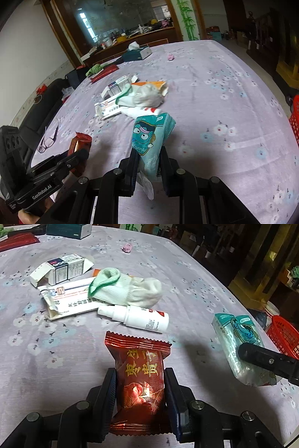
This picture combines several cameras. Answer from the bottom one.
> Which is farther from the spot the photo was taken from, the red snack wrapper @ 140,383 or the white spray bottle @ 134,317?
The white spray bottle
> More than 0.7 inches wide: is that true of the white spray bottle @ 134,317?
Yes
> Quick one: depth of the purple flowered tablecloth @ 3,338? Round it.
7 inches
> Let me know the length of the white spray bottle @ 134,317. Round it.
4 inches
